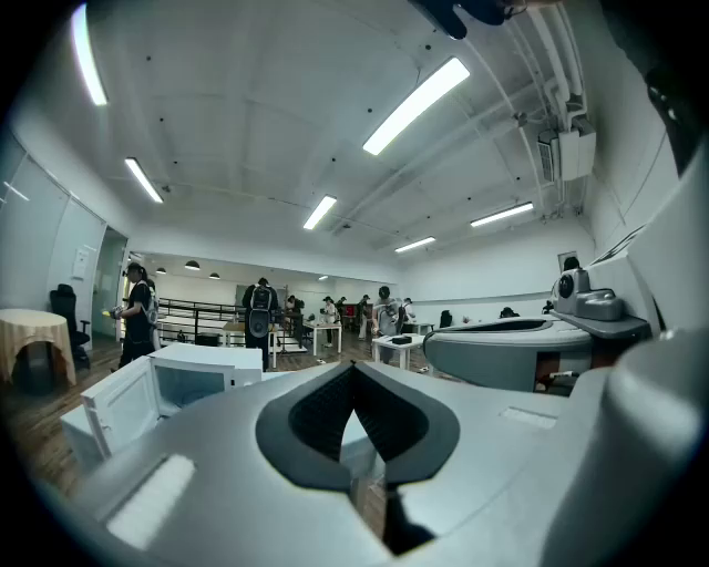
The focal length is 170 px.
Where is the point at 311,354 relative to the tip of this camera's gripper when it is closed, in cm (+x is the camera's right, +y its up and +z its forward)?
(-101.8, -175.3, 361.6)

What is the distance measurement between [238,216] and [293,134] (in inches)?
97.20

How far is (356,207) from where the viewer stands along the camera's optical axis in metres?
3.543

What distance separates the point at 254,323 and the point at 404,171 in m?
3.436

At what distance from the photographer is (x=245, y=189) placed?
2.971 meters

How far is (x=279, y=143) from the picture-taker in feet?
6.655

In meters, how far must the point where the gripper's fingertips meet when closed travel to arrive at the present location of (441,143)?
2.960

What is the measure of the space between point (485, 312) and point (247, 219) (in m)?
6.389

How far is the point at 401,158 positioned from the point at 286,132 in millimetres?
1805

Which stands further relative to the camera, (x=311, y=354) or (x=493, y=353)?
(x=311, y=354)

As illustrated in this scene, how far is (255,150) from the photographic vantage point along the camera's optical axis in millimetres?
2071

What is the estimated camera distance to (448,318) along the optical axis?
4.283 meters

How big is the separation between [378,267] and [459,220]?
281.5 cm

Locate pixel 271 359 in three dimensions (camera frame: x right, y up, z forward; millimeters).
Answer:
(-1612, -1569, 2898)

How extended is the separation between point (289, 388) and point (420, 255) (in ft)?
19.062

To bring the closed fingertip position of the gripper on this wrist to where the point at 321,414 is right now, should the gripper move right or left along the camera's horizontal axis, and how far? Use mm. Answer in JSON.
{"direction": "left", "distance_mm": 25}

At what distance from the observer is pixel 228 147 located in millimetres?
1904

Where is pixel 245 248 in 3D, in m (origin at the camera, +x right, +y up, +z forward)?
(-2.553, 0.734, 3.480)

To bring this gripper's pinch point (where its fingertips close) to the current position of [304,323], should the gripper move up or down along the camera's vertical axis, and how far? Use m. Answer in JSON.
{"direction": "down", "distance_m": 1.142}

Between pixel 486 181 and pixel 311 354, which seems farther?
pixel 311 354

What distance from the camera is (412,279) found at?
550.4 centimetres

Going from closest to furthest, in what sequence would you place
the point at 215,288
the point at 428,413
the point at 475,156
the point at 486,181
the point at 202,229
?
the point at 428,413
the point at 475,156
the point at 486,181
the point at 202,229
the point at 215,288

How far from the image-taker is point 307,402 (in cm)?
6.5

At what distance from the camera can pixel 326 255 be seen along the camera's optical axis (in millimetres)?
4591

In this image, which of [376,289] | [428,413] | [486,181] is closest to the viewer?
[428,413]

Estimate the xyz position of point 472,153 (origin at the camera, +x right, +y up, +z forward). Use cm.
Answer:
(181.9, 194.7, 186.3)

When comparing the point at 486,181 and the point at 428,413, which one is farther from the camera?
the point at 486,181
